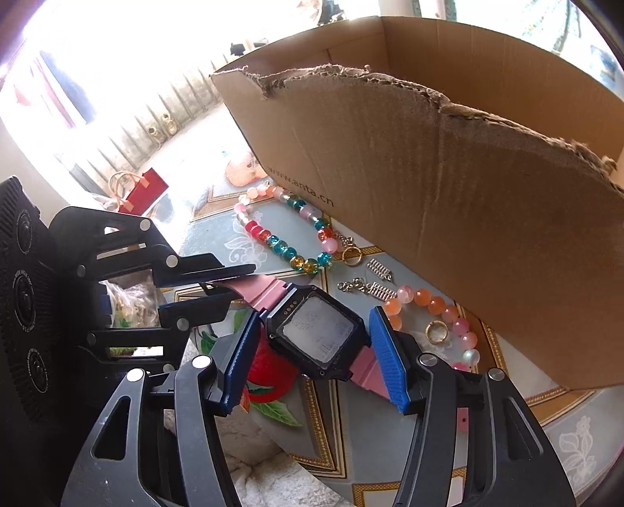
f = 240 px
Looking at this photo, is the spot at <176, 249> farther from the camera than the spot at <170, 381>? Reply YES or NO. -> YES
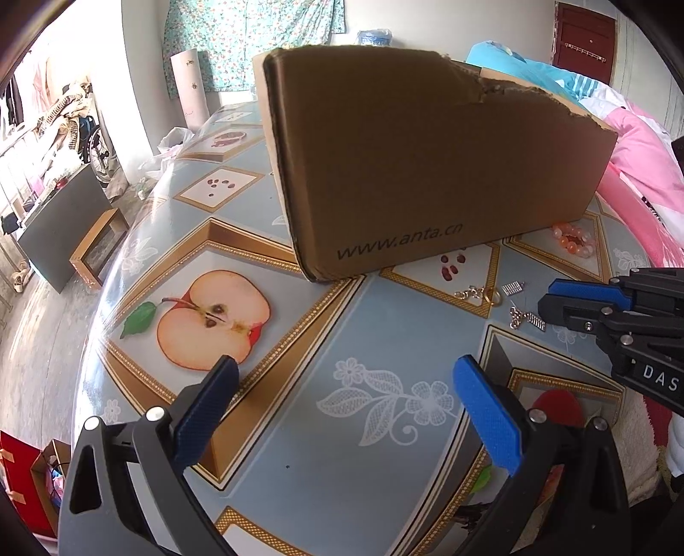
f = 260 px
Looking at this photo, is the spot at <391, 388> farther from the camera than the spot at <140, 159>? Reply YES or NO. -> NO
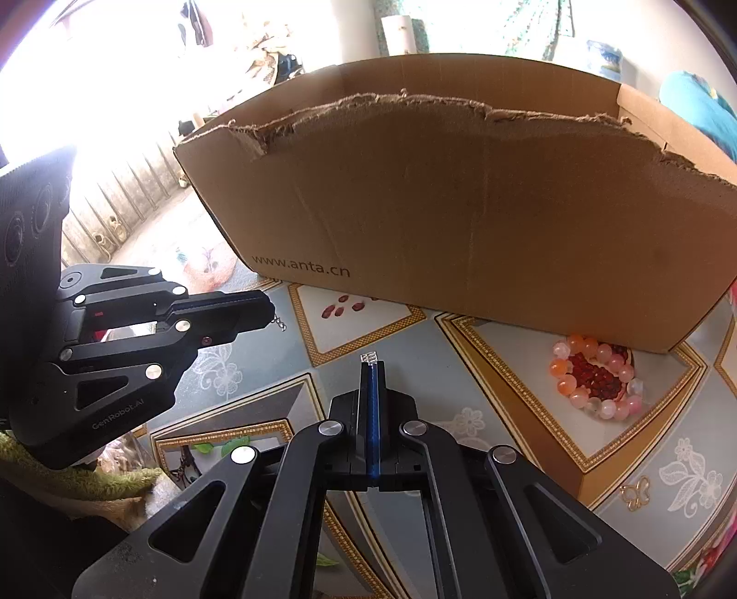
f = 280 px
Looking at this photo, is the spot at <470, 197> farther from the camera than the spot at <483, 502>? Reply YES or NO. -> YES
